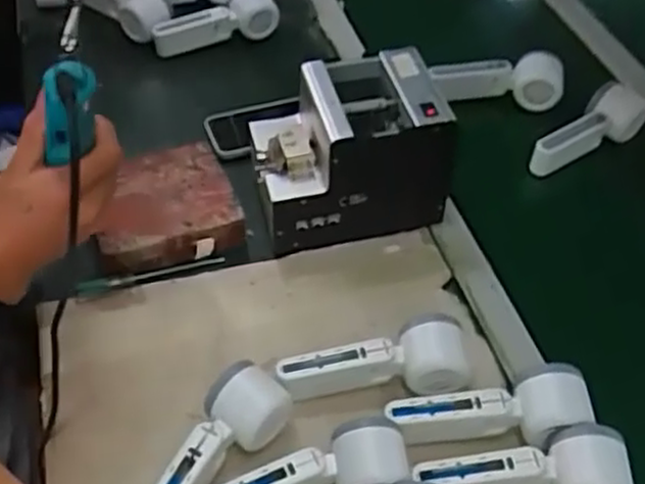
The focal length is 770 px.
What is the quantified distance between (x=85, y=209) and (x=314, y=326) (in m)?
0.250

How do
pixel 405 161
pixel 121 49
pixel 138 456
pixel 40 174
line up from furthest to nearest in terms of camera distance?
1. pixel 121 49
2. pixel 405 161
3. pixel 138 456
4. pixel 40 174

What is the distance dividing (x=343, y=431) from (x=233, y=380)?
10.1cm

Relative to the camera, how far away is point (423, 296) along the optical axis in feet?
2.424

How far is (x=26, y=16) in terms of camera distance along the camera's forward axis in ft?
3.267

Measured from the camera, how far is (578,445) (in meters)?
0.595

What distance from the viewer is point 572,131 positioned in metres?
0.844

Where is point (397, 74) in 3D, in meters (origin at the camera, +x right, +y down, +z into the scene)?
(0.070, -0.157, 0.721)

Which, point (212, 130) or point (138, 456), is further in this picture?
point (212, 130)

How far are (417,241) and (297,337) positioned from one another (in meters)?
0.172

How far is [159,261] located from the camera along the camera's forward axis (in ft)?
2.448

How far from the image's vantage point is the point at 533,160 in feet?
2.774

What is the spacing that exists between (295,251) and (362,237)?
0.071m

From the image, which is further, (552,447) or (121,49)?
(121,49)

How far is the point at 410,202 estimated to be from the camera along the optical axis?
762 millimetres

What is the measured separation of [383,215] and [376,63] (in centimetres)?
15.0

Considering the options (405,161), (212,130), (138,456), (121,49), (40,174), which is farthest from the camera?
(121,49)

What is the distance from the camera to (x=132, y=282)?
29.20 inches

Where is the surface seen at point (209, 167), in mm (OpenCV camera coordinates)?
(-117, -76, 789)

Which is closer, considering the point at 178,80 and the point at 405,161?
the point at 405,161

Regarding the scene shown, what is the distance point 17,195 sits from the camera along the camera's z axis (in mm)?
542

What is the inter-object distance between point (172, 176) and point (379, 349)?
0.936 feet

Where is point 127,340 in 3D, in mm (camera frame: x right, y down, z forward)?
(-180, 91, 701)
